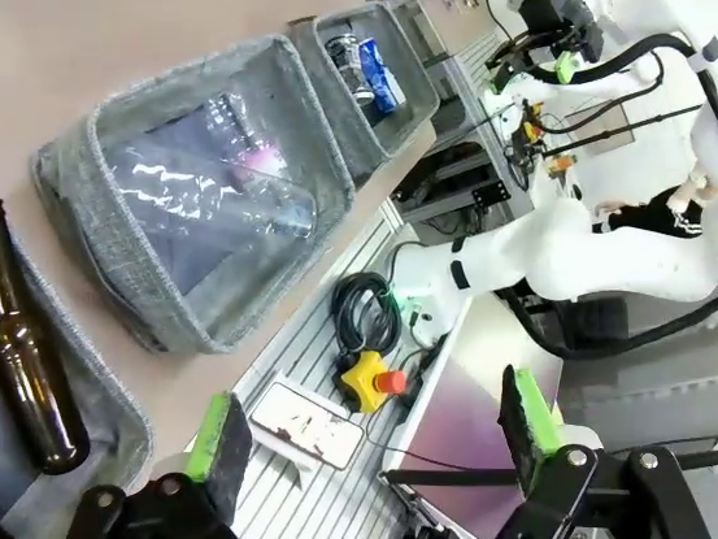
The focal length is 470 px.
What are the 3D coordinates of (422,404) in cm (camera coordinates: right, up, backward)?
(12.2, -25.8, -87.2)

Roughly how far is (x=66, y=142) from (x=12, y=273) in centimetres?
10.7

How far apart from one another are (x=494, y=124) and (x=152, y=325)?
1.69m

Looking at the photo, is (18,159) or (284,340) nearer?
(18,159)

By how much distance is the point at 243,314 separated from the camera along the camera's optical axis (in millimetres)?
427

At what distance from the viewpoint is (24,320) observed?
0.25 metres

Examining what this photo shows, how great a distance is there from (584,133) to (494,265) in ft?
6.57

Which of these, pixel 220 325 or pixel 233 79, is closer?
pixel 220 325

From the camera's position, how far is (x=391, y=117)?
78.4 cm

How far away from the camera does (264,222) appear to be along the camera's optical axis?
20.79 inches

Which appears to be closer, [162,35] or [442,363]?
[162,35]

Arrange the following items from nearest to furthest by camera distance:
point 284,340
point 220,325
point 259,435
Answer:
point 220,325 < point 259,435 < point 284,340

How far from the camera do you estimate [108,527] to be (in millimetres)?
78

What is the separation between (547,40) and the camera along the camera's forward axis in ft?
1.57

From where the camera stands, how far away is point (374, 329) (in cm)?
86.4

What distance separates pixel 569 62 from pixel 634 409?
9.452 ft

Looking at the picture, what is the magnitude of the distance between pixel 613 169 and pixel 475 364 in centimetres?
233.5

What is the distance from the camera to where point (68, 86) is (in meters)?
0.36

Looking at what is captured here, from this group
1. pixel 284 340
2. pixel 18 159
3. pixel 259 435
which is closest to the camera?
pixel 18 159

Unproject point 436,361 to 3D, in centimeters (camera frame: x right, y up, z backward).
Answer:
(16.1, -19.0, -95.3)

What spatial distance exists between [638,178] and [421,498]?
277.1 centimetres

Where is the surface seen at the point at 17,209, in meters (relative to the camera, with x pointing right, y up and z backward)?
(-0.282, 0.049, -0.315)

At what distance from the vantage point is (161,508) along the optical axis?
0.292 feet
